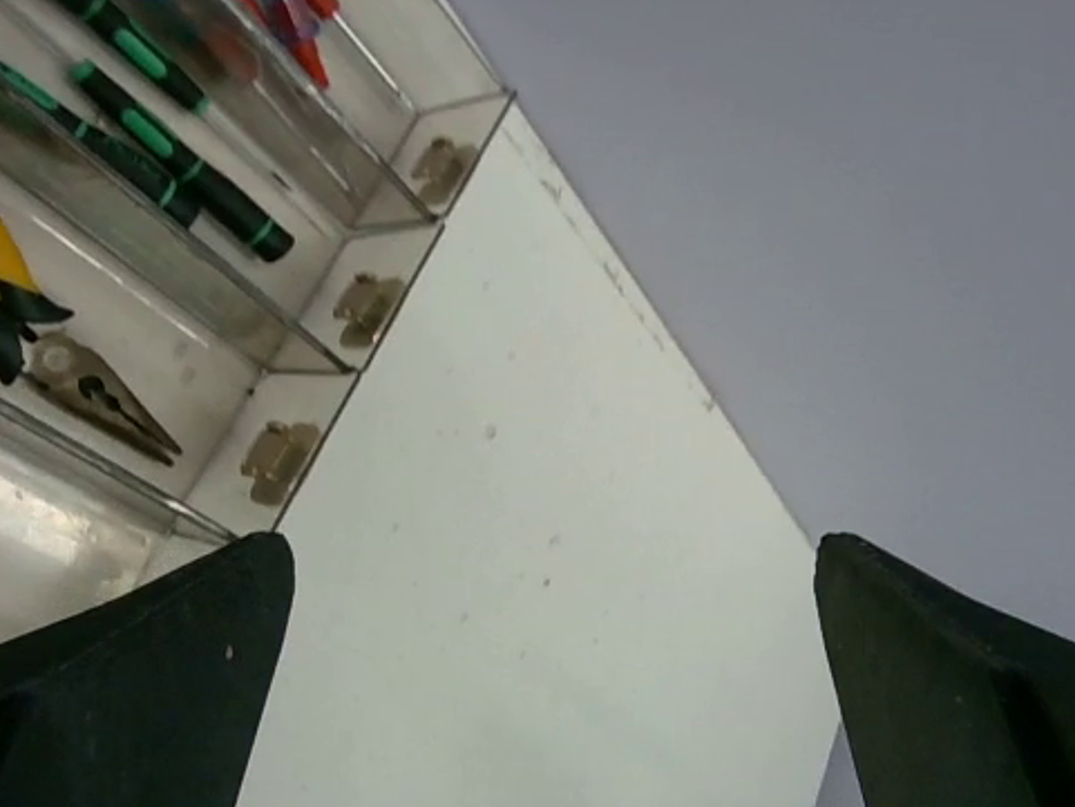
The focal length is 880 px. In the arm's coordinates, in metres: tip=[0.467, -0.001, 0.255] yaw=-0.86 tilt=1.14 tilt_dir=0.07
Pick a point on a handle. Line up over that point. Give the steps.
Handle: pixel (224, 200)
Going straight down, the gripper lands at: (2, 472)
Gap right in the image ≈ 0.077 m
Gap up in the image ≈ 0.105 m
Image right, in the arm's axes = (cos(yaw), sin(yaw)) = (cos(-0.86), sin(-0.86)) = (0.652, -0.758)
Image up, in the arm's axes = (-sin(yaw), cos(yaw)) = (0.758, 0.652)
Move = gap right × image right + gap up × image up = 0.077 × (0.652, -0.758) + 0.105 × (0.758, 0.652) = (0.130, 0.010) m
Target = tip + move = (0.467, -0.001) + (0.130, 0.010) = (0.597, 0.009) m
Distance to move = √(0.130² + 0.010²) = 0.130 m
Already lined up (within 0.02 m)? 0.130 ≥ 0.02, so no
